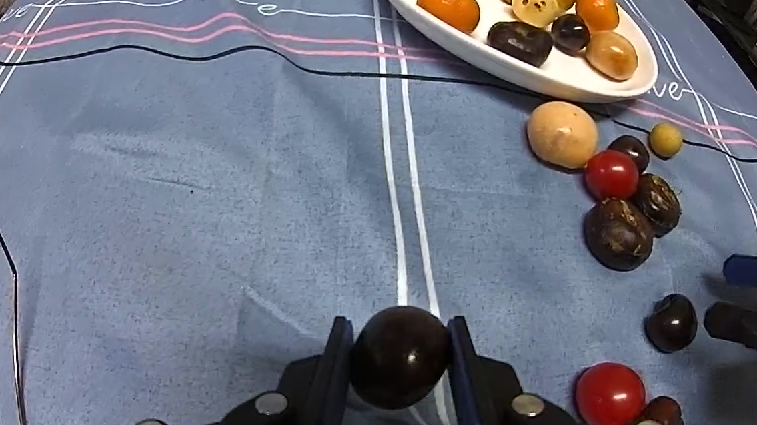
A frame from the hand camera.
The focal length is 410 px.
### which is tinier in reality, the dark fruit at [399, 358] or the pale round fruit at [562, 132]?
The dark fruit.

### To place the red tomato at [610, 394] at the dark fruit at [399, 358], which direction across the image would it travel, left or right?
Left.

### Someone wants to drag the pale round fruit at [562, 132] to the dark fruit at [399, 358]. Do they drag it right or left in the picture?
Left.

### Is the red tomato at [610, 394] a place that the pale round fruit at [562, 132] reaches by moving closer to the camera or farther from the camera?
Closer.

### Answer up or down. In the frame, which way is the pale round fruit at [562, 132] from the dark fruit at [399, 358]?
Up.

